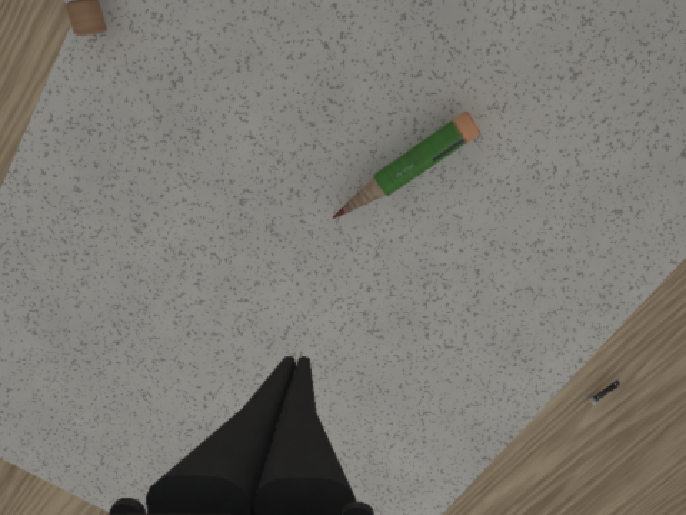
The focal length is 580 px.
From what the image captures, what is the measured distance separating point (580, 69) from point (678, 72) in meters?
0.049

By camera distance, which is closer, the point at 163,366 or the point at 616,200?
the point at 616,200

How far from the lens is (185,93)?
1.021 ft

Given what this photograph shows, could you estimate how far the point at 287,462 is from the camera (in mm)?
94

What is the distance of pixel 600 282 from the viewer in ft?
1.073

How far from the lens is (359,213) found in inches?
12.83

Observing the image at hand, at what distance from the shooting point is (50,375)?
0.385 meters

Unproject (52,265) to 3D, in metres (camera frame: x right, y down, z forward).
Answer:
(-0.173, 0.005, 0.356)

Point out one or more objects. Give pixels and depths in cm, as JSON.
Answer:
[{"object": "marker", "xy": [415, 162], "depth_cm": 29.8}, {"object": "bolt", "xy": [603, 392], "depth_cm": 34.9}]

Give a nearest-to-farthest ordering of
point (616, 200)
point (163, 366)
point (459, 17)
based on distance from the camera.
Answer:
point (459, 17), point (616, 200), point (163, 366)

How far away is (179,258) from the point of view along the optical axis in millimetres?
346

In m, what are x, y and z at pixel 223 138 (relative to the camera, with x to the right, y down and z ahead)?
(-0.065, -0.065, 0.318)

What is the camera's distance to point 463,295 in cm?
33.8

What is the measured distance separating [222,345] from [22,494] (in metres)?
0.200

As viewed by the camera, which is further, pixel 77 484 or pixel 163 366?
pixel 77 484

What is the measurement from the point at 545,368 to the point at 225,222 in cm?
21.2

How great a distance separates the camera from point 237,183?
0.326 meters

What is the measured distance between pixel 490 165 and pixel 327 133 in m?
0.090
